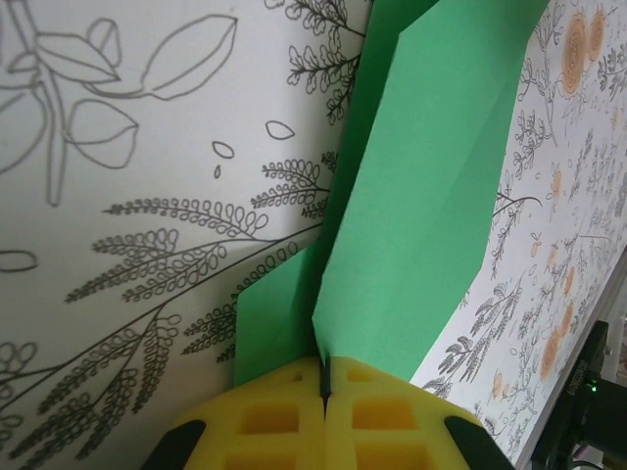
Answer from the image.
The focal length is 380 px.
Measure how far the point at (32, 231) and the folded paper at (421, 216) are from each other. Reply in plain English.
The point at (32, 231) and the folded paper at (421, 216) are 9.3cm apart.

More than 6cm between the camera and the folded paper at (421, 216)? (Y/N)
Y

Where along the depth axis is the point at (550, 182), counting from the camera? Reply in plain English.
From the lens, the point at (550, 182) is about 20.5cm away.

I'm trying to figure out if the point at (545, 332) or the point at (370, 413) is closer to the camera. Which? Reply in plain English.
Of the point at (545, 332) and the point at (370, 413), the shallower in depth is the point at (370, 413).

